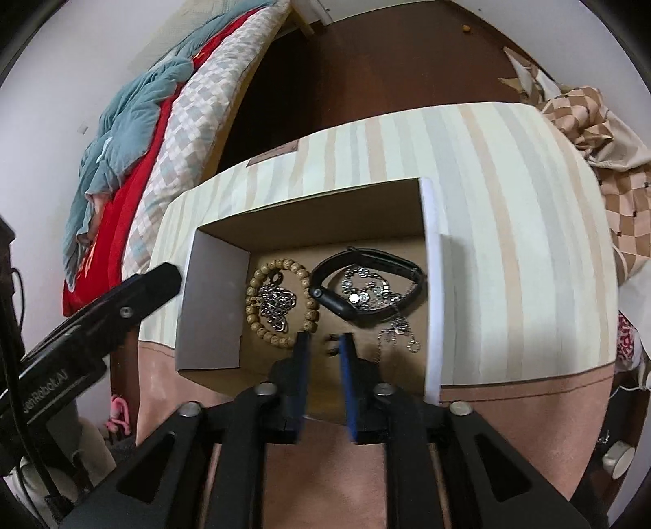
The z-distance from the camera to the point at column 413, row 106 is 72.2 centimetres.
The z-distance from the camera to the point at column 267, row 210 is 15.8 centimetres.
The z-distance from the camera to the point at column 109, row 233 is 40.7 centimetres.
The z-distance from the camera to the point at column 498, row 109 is 15.5 centimetres.
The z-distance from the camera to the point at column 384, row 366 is 16.4 centimetres.
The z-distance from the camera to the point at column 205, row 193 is 32.4 centimetres.
